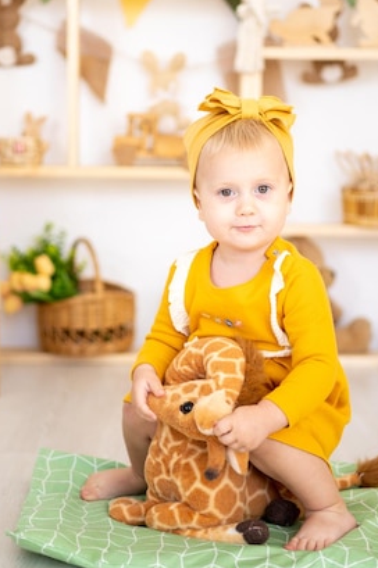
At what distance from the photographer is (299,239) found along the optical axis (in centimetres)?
347

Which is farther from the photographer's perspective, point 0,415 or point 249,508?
point 0,415

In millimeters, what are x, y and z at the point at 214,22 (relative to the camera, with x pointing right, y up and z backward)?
(82, 828, -3452)

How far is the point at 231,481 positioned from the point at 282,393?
17 cm

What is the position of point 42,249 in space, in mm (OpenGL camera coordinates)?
(-450, 107, -3374)

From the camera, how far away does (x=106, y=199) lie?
3520 mm

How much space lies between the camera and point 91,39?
3.44 meters

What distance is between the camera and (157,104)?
3395 millimetres

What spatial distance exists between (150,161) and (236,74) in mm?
413

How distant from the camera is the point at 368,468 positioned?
2.10 meters

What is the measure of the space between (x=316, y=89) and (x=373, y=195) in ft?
1.44

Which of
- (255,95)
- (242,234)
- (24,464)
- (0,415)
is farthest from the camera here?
(255,95)

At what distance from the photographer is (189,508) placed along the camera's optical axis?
178 centimetres

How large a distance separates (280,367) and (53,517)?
448mm

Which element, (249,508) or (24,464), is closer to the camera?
(249,508)

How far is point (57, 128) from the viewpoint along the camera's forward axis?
3.48 metres

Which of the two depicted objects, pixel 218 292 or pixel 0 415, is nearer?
pixel 218 292

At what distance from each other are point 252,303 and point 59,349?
159 cm

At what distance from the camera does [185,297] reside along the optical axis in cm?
192

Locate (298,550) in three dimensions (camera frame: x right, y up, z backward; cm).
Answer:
(17, -41, -172)

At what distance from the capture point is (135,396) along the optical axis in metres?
1.82

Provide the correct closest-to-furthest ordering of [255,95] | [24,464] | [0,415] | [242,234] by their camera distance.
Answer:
[242,234]
[24,464]
[0,415]
[255,95]

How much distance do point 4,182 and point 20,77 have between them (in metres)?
0.34
